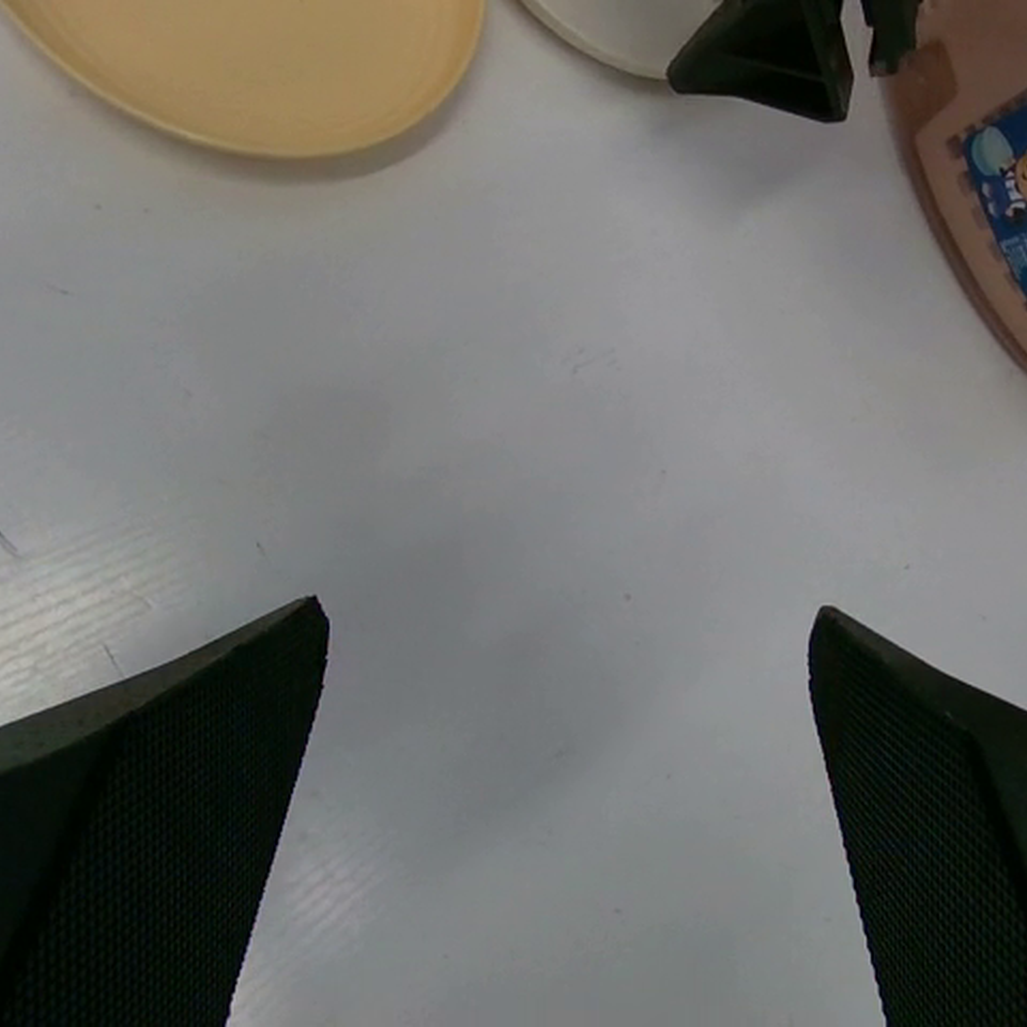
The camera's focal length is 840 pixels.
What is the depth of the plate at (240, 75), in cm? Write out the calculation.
Physical size ≈ 14.6 cm
Edges: (75, 79), (461, 79)
Size in pixels = 461 − 75 = 386 px
Distance from the camera = focal length × physical size ÷ size in pixels = 840 × 14.6 ÷ 386 = 31.8 cm
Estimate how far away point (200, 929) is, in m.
0.10
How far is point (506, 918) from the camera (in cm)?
34.9
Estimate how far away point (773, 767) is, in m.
0.42
